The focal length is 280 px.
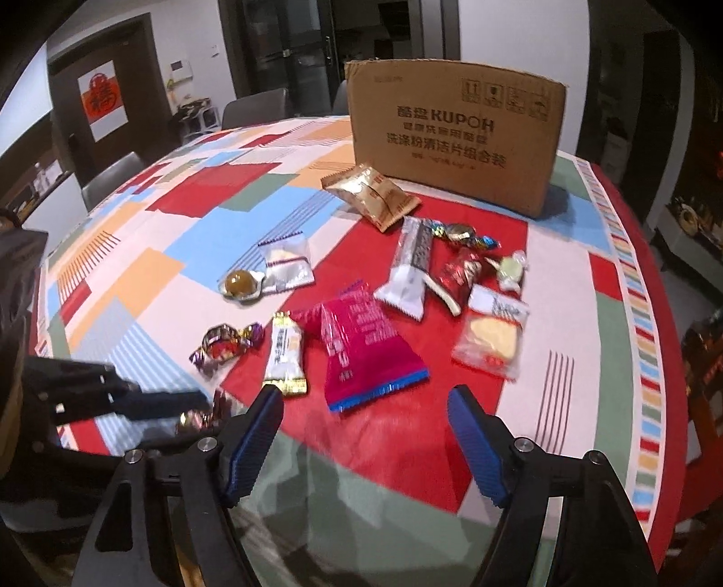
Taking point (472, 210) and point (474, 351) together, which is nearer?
point (474, 351)

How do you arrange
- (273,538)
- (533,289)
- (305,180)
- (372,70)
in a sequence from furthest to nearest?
(305,180)
(372,70)
(533,289)
(273,538)

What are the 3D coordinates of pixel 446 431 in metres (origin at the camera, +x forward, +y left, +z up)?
(0.129, -0.045, -0.072)

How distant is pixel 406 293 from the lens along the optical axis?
0.594 ft

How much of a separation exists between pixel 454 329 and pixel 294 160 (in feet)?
1.280

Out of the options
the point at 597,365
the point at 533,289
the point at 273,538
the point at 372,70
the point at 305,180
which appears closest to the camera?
the point at 273,538

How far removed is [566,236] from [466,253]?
0.486ft

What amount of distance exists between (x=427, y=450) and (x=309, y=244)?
19.5cm

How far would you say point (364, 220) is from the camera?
266mm

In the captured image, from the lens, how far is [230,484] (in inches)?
2.27

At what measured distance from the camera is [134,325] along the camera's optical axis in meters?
0.204

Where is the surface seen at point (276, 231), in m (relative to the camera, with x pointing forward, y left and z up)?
(0.271, 0.087, 0.063)

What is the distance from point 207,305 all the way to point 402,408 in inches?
6.91

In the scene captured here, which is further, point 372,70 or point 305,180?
point 305,180

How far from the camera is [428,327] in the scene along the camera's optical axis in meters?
0.175

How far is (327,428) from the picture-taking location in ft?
0.450

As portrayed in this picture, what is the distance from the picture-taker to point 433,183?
0.976 feet

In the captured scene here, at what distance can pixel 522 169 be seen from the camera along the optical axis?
22.1 centimetres

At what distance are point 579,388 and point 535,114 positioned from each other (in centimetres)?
22.5

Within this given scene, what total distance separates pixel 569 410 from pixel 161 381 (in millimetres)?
279

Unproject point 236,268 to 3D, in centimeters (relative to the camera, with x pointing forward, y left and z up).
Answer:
(23.8, 11.4, 2.4)

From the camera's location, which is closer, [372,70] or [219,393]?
[219,393]

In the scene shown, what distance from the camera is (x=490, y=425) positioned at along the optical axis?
3.06 inches
